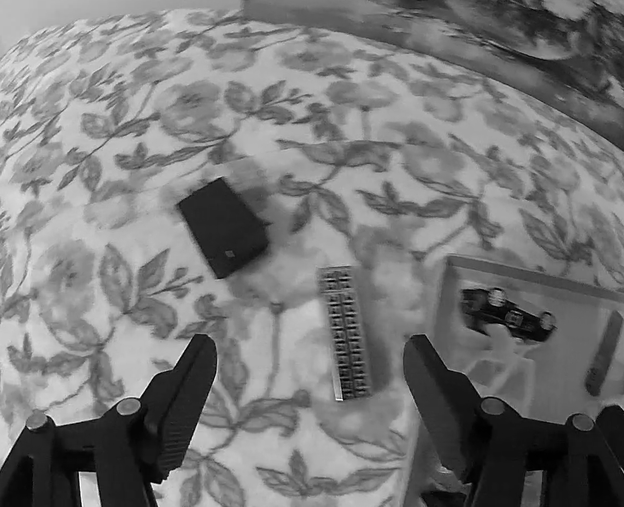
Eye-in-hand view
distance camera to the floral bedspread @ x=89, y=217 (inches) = 8.6
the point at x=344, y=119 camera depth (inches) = 10.7
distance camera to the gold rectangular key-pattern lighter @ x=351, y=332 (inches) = 7.6
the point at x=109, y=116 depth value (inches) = 10.5
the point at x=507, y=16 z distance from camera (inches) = 9.9
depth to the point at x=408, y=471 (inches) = 5.7
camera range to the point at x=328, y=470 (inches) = 6.7
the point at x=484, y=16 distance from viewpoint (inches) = 10.4
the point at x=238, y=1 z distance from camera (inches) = 13.3
